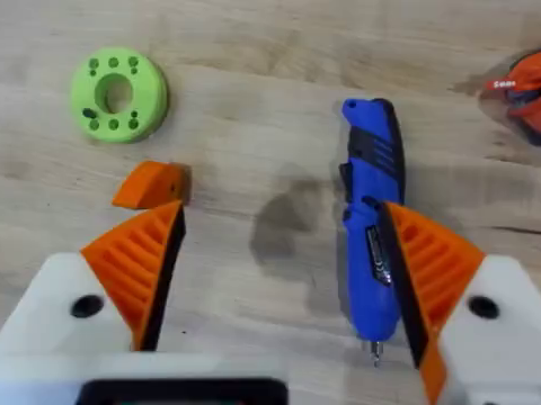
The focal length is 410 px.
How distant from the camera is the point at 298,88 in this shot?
38.0cm

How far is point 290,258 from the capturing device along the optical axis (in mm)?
383

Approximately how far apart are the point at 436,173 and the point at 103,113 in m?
0.309

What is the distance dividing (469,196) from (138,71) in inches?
12.56

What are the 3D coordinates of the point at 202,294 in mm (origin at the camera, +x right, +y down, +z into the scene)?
(-65, 87, 394)

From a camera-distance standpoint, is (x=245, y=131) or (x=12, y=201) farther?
(x=12, y=201)

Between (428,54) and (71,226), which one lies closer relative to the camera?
(428,54)

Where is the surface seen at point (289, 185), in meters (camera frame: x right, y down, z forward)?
(0.017, -0.016, 0.382)

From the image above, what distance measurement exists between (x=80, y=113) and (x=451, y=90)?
13.32 inches

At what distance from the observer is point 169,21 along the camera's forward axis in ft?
1.292

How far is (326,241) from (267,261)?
2.27 inches

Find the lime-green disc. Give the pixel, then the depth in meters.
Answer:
[117,96], 0.399 meters

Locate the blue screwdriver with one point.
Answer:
(371, 214)

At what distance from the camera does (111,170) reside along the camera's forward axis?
40.3cm

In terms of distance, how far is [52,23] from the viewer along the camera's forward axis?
1.339 ft

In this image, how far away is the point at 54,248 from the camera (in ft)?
1.348

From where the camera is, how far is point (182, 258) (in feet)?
1.295

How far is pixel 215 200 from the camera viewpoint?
391 millimetres
